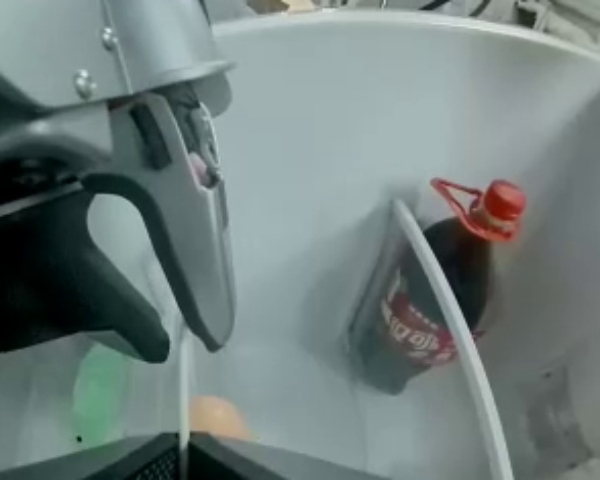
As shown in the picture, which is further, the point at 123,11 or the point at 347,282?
the point at 347,282

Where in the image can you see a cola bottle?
(429, 291)

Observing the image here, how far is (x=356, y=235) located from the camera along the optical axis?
1.049 feet

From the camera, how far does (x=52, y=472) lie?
1.49 inches

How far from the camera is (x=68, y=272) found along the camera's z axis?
98 mm

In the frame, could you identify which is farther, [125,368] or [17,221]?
[125,368]

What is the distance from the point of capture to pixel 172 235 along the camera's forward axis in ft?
0.375

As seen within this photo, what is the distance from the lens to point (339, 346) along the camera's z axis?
476 millimetres

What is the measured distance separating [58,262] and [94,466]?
8.3 centimetres

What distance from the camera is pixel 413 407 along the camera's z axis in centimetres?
42.4

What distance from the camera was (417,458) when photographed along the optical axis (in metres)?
0.376

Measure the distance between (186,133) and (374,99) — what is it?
0.149 meters

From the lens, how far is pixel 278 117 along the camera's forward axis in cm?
21.5

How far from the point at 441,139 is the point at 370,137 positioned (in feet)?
0.206

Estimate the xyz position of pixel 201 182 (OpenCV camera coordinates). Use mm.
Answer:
(-39, -24, 122)

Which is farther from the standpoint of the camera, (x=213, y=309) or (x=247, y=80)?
(x=247, y=80)

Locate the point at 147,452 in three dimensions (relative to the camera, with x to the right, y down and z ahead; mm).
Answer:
(-36, 55, 60)

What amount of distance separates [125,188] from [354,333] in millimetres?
398
